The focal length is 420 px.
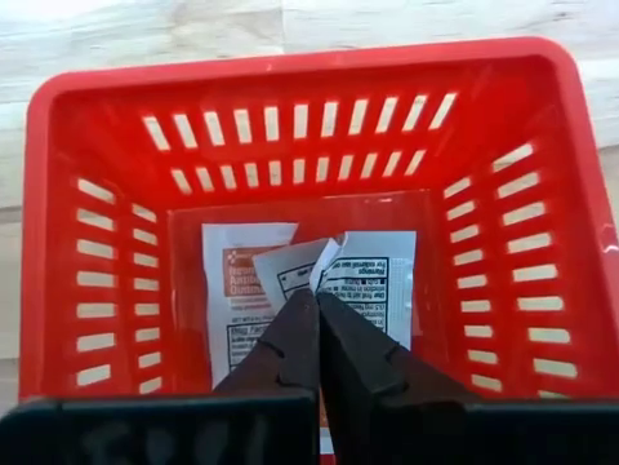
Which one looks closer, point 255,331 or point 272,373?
point 272,373

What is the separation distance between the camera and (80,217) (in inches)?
3.55

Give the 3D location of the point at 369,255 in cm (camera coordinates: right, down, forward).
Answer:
(1.7, 0.7, 12.5)

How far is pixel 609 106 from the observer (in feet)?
0.505

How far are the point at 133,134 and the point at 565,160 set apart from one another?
0.095 metres

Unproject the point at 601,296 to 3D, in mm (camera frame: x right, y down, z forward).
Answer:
(56, 12, 83)

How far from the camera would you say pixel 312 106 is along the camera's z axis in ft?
0.316

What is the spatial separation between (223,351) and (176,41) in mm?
111

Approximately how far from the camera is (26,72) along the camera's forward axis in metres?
0.146

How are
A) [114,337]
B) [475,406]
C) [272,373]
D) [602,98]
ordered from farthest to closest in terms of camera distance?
1. [602,98]
2. [114,337]
3. [272,373]
4. [475,406]

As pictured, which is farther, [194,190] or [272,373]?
[194,190]

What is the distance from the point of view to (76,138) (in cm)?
8.6

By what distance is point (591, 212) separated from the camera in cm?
8.5

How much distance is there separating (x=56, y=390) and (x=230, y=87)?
0.224ft

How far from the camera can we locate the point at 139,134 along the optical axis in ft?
0.316

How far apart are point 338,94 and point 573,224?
56mm

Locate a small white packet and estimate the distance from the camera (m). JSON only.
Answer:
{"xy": [298, 266], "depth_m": 0.126}

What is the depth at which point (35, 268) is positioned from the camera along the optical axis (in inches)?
2.89
